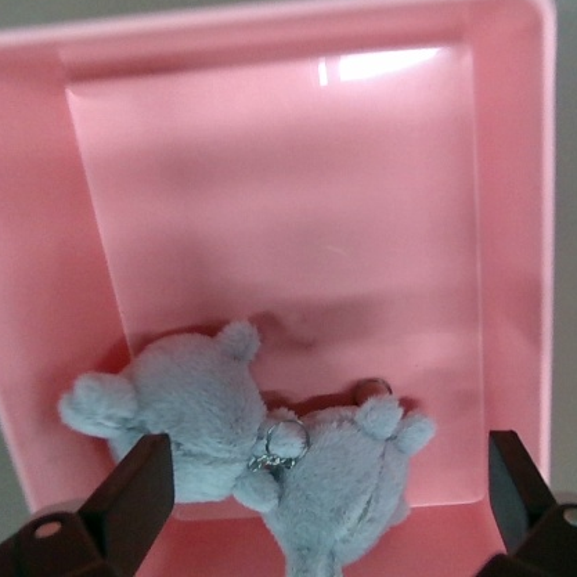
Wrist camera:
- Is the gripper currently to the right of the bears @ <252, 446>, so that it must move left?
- Yes
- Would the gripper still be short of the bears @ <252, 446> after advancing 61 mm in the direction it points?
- Yes
